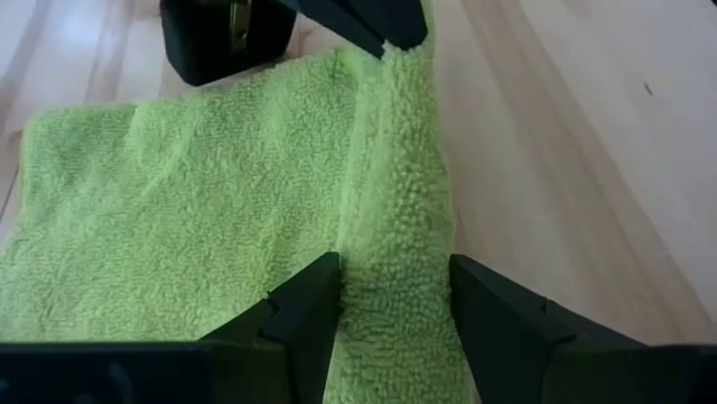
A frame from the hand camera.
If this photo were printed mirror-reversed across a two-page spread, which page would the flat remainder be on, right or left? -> right
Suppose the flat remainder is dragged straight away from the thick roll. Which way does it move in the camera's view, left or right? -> left
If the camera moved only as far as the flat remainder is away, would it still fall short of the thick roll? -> no
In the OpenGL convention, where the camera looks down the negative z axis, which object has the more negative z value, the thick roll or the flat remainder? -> the flat remainder
